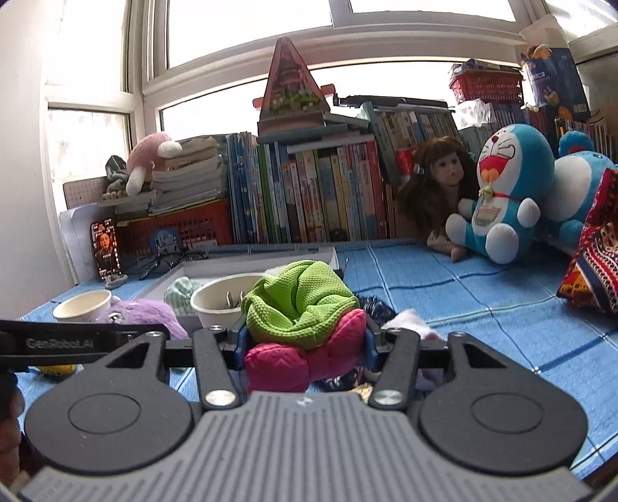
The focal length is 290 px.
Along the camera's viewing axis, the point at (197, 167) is 24.7 inches out.
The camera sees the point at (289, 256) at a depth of 20.7 inches.
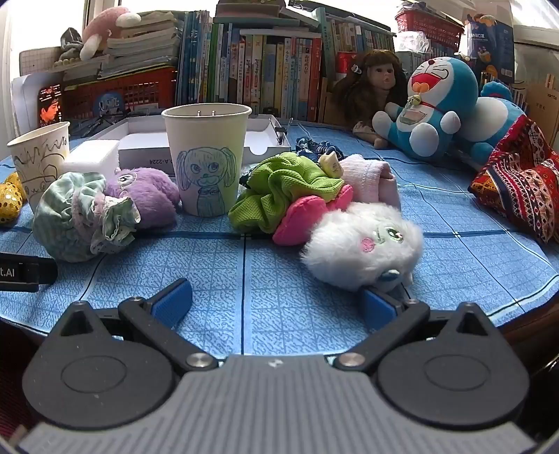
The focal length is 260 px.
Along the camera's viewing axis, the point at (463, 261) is 7.7 inches out.
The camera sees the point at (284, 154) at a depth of 8.6 inches.
